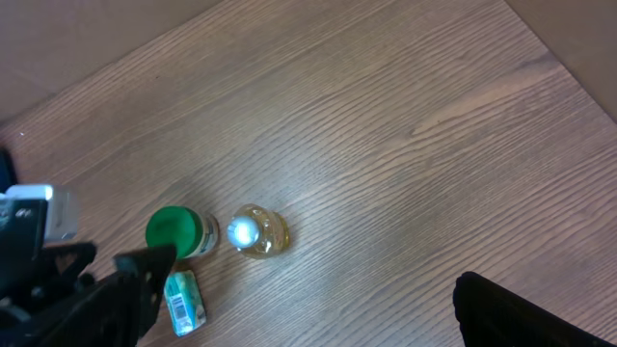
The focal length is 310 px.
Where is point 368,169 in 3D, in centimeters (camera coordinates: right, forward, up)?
(9.4, 46.5, 0.5)

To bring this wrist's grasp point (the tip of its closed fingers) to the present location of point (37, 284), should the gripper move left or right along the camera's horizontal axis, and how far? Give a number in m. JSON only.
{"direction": "left", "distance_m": 0.196}

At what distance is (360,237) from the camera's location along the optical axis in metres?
0.447

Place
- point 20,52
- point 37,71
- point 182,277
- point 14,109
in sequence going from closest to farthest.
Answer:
point 182,277 < point 20,52 < point 37,71 < point 14,109

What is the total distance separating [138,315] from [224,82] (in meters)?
0.473

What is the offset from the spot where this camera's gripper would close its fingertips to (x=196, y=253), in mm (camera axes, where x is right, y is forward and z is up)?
(-142, 310, -70)

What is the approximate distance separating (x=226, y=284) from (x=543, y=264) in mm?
439

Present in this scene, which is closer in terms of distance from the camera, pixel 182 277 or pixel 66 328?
pixel 66 328

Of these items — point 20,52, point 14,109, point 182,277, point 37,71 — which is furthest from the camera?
point 14,109

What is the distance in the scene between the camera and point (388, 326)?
42.0 centimetres

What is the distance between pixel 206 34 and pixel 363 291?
1.597ft

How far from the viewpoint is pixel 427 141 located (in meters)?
0.467

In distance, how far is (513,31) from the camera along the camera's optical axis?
494mm

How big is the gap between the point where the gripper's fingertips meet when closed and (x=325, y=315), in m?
0.373

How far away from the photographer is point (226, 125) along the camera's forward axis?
19.66 inches

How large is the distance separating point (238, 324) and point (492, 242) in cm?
37.1

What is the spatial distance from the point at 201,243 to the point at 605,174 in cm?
56.6

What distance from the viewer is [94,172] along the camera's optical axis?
0.502 meters

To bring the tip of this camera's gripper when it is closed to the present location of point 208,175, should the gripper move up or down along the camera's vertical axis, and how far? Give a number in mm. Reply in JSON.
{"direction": "up", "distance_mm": 29}

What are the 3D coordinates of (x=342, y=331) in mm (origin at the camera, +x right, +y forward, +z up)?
(50, 423, -216)

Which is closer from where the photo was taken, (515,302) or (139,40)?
(515,302)

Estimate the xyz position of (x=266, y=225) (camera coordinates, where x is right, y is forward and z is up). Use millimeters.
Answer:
(-48, 388, -65)

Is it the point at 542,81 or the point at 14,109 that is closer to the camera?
the point at 542,81

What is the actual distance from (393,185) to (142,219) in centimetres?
38.5

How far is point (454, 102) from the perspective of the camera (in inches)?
18.77

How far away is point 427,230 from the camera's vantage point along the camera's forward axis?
0.441 metres

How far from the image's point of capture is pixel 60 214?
0.775 feet
